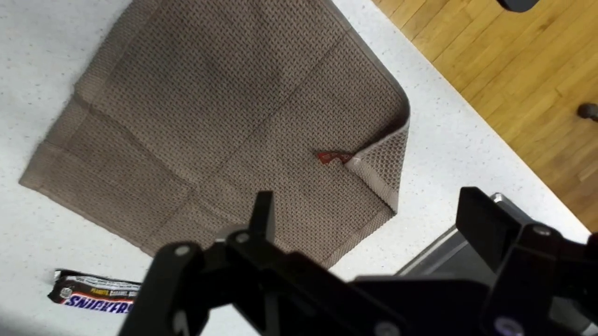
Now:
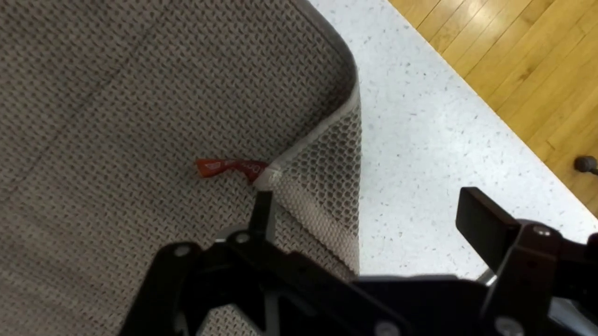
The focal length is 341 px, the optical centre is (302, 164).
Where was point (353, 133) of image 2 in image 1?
[403, 139]
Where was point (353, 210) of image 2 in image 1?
[397, 178]
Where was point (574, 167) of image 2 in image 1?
[577, 113]
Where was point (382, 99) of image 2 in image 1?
[421, 118]
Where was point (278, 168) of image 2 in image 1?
[359, 157]
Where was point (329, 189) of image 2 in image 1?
[385, 167]
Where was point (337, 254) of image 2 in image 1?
[386, 202]
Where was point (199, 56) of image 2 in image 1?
[323, 98]
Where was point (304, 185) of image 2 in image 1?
[372, 165]
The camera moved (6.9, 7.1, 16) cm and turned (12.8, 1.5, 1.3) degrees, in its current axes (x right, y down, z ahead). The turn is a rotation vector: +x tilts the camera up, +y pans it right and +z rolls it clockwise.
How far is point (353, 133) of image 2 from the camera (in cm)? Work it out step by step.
In image 1: (403, 139)
Lens distortion: small
Without the rotation = (403, 139) rotated by (-12.8, -1.5, -1.3) degrees = (394, 213)
Disparity in y = 213 - 133 = 80 px
Pixels from centre = 213 - 164 = 49 px
Depth = (focal length * move down - pixels from centre * move ahead) / disparity = (341 * 7.1 - 49 * 16) / 80 = (2421.1 - 784) / 80 = 1637.1 / 80 = 20.5 cm
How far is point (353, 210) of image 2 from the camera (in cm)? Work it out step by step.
In image 1: (397, 178)
Lens distortion: small
Without the rotation = (397, 178) rotated by (-12.8, -1.5, -1.3) degrees = (392, 254)
Disparity in y = 254 - 210 = 44 px
Pixels from centre = 254 - 164 = 90 px
Depth = (focal length * move down - pixels from centre * move ahead) / disparity = (341 * 7.1 - 90 * 16) / 44 = (2421.1 - 1440) / 44 = 981.1 / 44 = 22.3 cm
